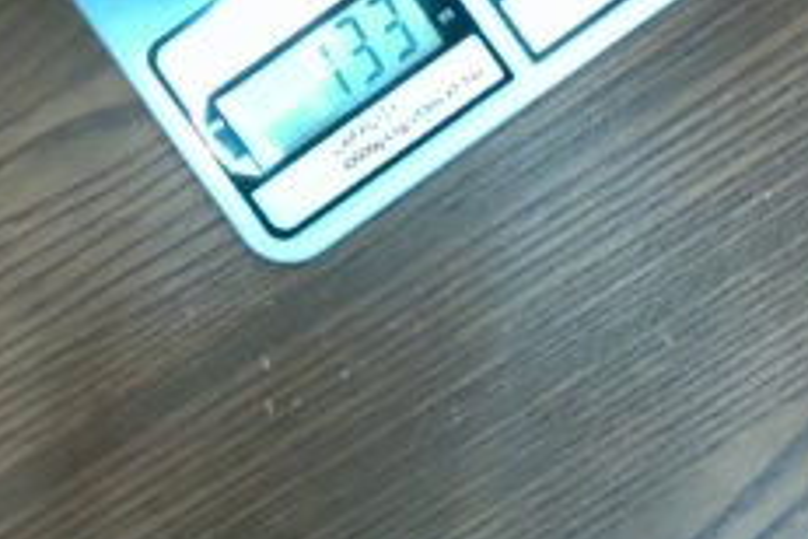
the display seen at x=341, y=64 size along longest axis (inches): 2
